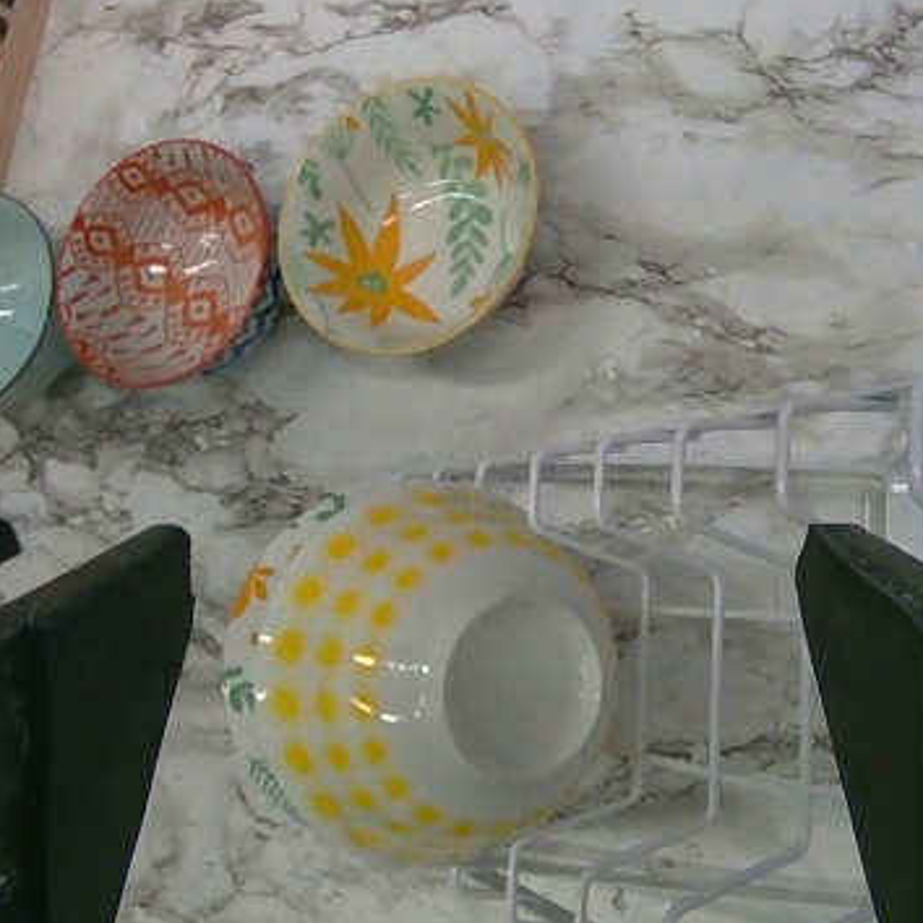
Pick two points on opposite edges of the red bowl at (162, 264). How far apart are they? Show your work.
Real span ≈ 11.8 cm
Edge pixels: (105, 380), (220, 149)
Apparent span = √((220 - 105)² + (380 - 149)²) = 258 px
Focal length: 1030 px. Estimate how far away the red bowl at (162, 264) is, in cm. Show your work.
Depth = focal length × real span / apparent span = 1030 × 11.8 / 258 = 47.1 cm
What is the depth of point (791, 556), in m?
0.403
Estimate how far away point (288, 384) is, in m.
0.496
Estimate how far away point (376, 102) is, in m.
0.445
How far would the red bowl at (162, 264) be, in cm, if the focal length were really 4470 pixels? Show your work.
Depth = focal length × real span / apparent span = 4470 × 11.8 / 258 = 204.4 cm
